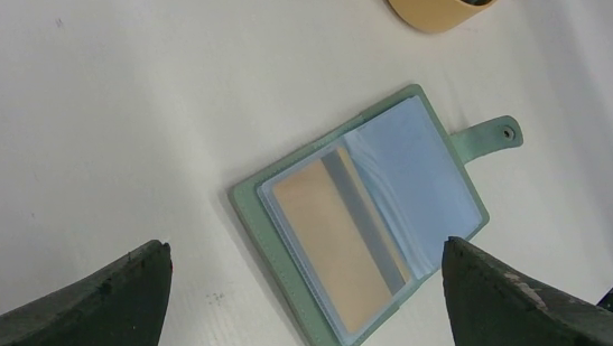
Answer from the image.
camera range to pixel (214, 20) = 25.2 centimeters
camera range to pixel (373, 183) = 27.2 centimeters
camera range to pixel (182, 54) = 23.8 centimeters
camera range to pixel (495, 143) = 30.9 centimeters
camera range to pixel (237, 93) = 24.9 centimeters
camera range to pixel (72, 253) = 19.3 centimeters
